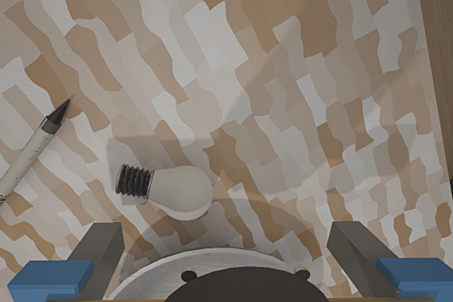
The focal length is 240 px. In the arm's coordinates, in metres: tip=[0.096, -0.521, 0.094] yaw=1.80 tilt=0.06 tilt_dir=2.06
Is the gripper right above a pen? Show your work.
Pen: pixel (7, 183)
Where the gripper would land: (219, 207)
Offset right in the picture ≈ -0.118 m
Offset up in the picture ≈ 0.023 m
Picture right, in the arm's axes = (cos(yaw), sin(yaw)) = (cos(1.80), sin(1.80)) = (-0.227, 0.974)
Picture up, in the arm's axes = (-sin(yaw), cos(yaw)) = (-0.974, -0.227)
Move = offset right × picture right + offset up × picture up = -0.118 × (-0.227, 0.974) + 0.023 × (-0.974, -0.227) = (0.004, -0.120) m
New position = tip + move = (0.096, -0.521) + (0.004, -0.120) = (0.100, -0.641) m
Distance to move = √(0.004² + (-0.120)²) = 0.120 m
Lined up (within 0.02 m)? 0.120 ≥ 0.02, so no
